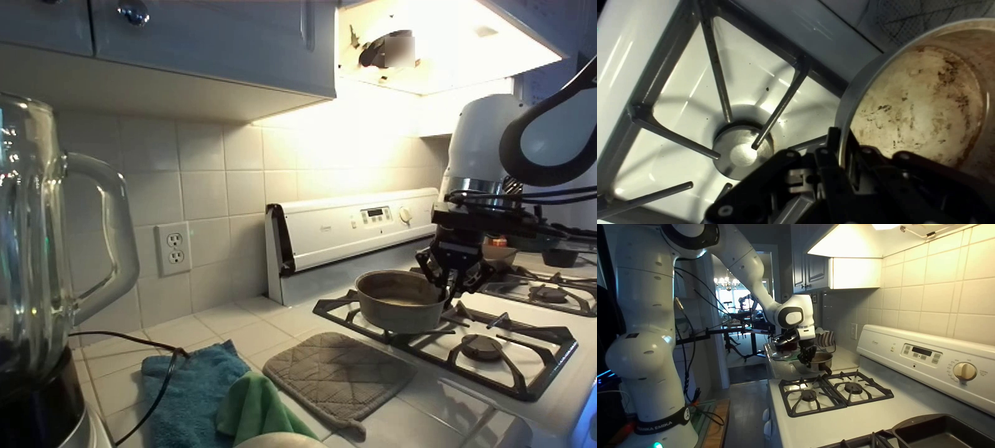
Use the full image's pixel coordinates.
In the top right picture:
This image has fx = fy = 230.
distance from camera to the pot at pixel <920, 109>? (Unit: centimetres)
Approximately 19.4cm.

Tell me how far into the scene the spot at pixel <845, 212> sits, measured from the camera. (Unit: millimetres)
About 75mm from the camera.

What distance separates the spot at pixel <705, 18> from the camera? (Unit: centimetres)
Its depth is about 18.7cm.

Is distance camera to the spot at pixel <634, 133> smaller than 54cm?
Yes.

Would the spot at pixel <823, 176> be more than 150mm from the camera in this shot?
No.

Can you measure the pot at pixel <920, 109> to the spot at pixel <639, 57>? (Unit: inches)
Somewhere around 9.8in.

